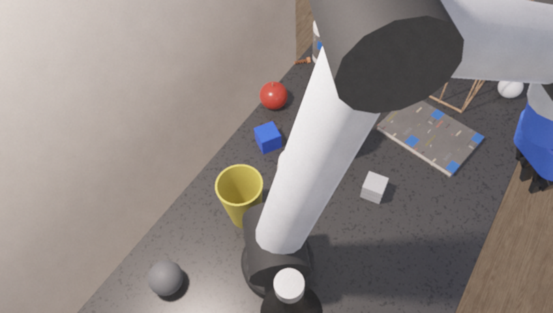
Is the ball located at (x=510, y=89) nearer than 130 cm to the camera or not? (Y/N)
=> Y
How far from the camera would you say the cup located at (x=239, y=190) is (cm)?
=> 77.6 cm
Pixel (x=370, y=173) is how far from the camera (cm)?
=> 79.3 cm
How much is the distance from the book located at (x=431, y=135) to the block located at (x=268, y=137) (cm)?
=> 33.0 cm
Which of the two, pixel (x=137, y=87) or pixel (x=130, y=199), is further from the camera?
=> Pixel (x=130, y=199)
